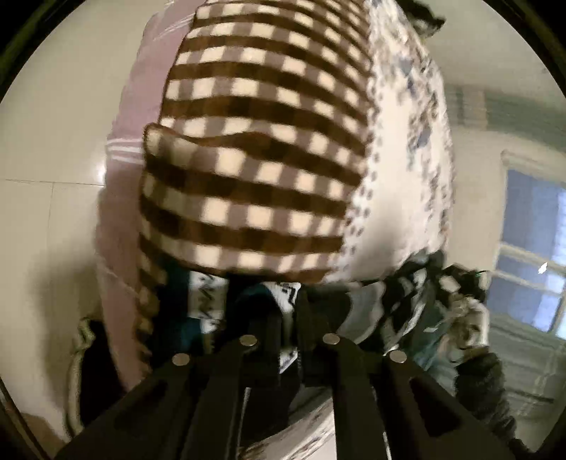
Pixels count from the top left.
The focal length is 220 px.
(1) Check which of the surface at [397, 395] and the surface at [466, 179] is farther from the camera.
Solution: The surface at [466, 179].
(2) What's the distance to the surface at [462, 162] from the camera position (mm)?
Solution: Around 1325 millimeters.
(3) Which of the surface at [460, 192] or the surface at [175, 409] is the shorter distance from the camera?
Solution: The surface at [175, 409].
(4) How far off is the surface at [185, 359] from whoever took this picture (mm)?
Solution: Around 63 millimeters.
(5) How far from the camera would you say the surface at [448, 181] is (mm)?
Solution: Around 795 millimeters.
